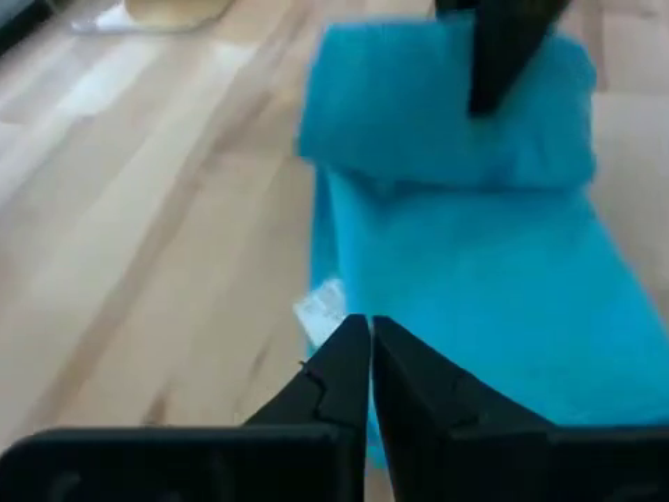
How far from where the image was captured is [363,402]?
2.63 inches

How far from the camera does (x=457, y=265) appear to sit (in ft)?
0.548

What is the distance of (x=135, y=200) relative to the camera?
8.79 inches

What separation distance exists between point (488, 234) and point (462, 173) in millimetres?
26

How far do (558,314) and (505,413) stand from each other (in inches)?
4.08

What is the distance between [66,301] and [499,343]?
17.5 centimetres

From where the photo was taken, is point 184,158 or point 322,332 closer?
point 322,332

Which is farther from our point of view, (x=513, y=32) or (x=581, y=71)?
(x=581, y=71)

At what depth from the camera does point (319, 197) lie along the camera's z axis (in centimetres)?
20.3

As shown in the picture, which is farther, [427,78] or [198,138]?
[198,138]

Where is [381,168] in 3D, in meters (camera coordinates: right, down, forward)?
(0.018, -0.032, 0.174)

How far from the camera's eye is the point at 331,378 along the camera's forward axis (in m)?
0.072

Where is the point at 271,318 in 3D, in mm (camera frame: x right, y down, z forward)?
(-24, 26, 171)

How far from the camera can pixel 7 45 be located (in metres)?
0.352

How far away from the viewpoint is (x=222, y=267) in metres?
0.190

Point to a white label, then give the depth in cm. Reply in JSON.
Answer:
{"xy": [324, 301], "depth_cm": 16.6}

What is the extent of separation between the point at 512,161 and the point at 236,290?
0.119 m

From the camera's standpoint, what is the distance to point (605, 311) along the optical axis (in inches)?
5.87
